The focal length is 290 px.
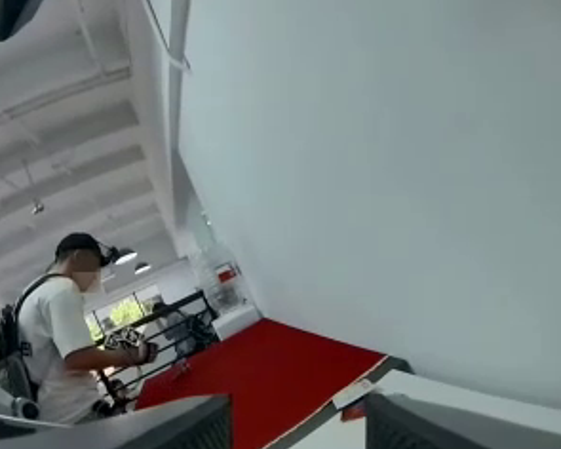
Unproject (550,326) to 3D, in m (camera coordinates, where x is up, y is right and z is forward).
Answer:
(-0.130, 0.373, 0.289)

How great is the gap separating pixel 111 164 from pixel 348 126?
189.25 inches

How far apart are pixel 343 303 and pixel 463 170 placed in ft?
1.86

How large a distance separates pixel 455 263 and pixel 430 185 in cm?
13.7

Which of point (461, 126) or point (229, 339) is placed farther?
point (229, 339)

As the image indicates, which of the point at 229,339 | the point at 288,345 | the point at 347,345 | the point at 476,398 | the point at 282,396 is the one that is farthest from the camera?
the point at 229,339

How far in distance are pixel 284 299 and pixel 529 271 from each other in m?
1.12

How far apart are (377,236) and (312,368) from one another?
1.642 feet

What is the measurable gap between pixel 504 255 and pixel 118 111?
4.42m

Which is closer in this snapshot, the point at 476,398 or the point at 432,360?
the point at 476,398

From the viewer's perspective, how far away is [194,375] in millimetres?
1274

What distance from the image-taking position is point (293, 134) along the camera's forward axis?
2.520 ft

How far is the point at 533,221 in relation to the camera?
29.3 cm

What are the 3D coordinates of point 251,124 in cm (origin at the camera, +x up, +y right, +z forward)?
(34.9, -10.0, 98.9)

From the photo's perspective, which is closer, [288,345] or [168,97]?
[288,345]

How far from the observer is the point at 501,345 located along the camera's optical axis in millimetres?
372

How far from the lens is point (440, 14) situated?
318 mm

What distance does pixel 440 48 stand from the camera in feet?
1.11

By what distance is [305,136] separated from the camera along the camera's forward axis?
725 millimetres

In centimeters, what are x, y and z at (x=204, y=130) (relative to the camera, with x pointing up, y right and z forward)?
(52.2, -41.7, 154.5)

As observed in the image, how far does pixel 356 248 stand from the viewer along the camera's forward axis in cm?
68.4

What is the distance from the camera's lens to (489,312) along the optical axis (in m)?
0.38

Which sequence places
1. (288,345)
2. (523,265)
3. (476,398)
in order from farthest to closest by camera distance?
(288,345)
(476,398)
(523,265)
